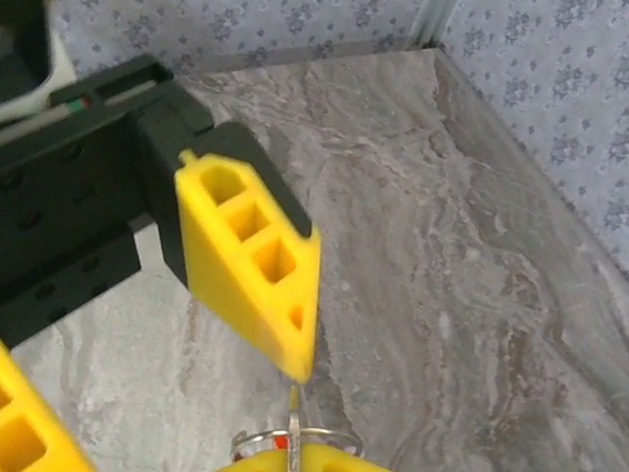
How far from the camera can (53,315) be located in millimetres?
168

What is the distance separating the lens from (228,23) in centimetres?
75.7

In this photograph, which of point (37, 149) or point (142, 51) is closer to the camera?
point (37, 149)

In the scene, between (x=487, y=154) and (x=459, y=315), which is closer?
(x=459, y=315)

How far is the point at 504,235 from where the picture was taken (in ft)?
2.220

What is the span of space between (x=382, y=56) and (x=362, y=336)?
0.484 metres

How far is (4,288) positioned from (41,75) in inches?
2.72

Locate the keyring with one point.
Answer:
[291, 438]

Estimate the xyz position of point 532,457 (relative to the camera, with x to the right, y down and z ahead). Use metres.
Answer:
(0.210, 0.214, 0.509)

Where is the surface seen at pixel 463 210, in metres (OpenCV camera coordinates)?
(0.186, -0.031, 0.685)

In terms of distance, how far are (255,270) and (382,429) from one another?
404 mm

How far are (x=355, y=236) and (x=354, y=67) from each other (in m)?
0.314

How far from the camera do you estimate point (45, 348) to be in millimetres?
463

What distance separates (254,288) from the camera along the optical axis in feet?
0.438

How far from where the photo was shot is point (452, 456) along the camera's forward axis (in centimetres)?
49.1

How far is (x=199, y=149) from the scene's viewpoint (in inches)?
5.58

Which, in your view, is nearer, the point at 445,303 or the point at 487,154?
the point at 445,303

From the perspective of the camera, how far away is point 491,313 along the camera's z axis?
60.1cm
